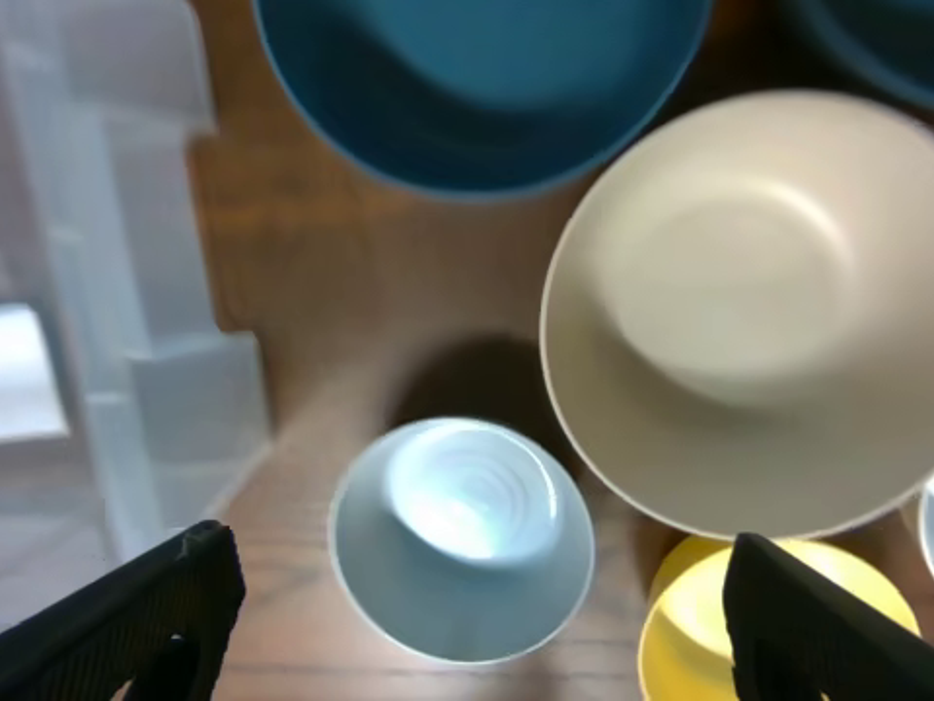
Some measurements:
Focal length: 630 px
With the photo rotated by two full turns, is the yellow cup near (683, 643) to the left or right of the light blue cup near (460, 528)?
Right
From the camera's view, is the claim 'the light blue cup near (460, 528) is not right of the yellow cup near (683, 643)' mistaken?
No
